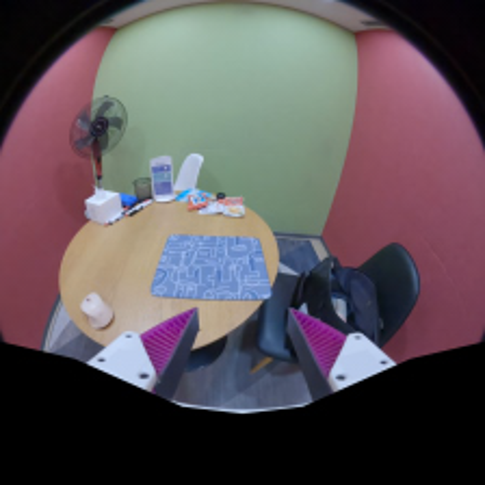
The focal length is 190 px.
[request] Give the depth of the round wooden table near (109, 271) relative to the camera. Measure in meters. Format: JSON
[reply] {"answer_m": 0.441}
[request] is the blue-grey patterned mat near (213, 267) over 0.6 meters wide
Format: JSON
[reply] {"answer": false}
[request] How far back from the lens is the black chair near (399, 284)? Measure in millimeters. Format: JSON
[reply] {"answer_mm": 508}
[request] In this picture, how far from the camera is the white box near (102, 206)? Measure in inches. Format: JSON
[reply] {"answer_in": 22.7}
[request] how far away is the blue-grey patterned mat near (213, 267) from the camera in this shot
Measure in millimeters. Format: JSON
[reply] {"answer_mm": 512}
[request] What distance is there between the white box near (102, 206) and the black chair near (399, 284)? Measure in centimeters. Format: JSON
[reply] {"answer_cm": 117.2}
